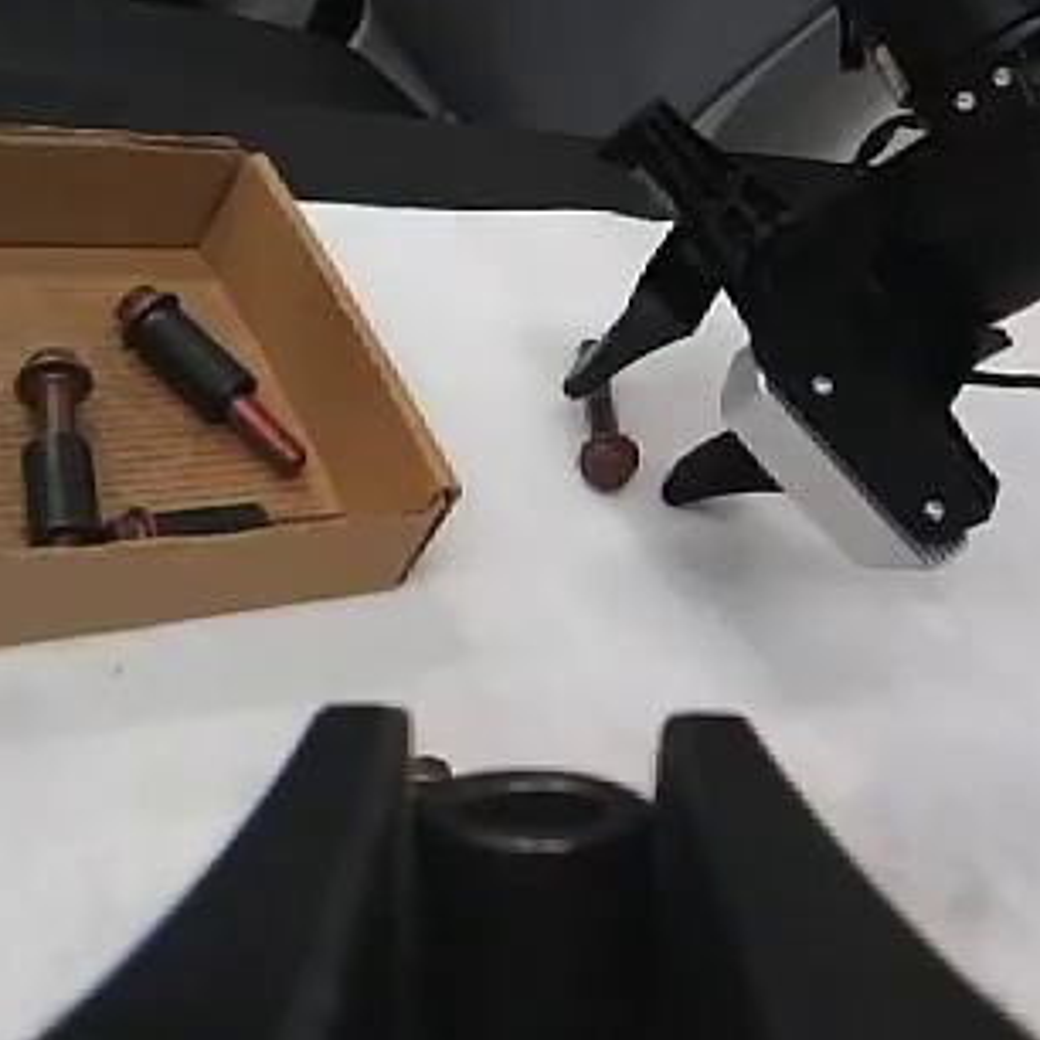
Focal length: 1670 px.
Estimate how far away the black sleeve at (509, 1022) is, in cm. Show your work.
Real size ≈ 1.5 cm
Opposite edges: (413, 1018), (651, 1028)
Size in the image = √((651 - 413)² + (1028 - 1018)²) = 238 px
Distance = focal length × real size / size in the image = 1670 × 1.5 / 238 = 10.5 cm
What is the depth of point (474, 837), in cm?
10.6
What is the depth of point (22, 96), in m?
0.587
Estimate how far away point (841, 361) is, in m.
0.423
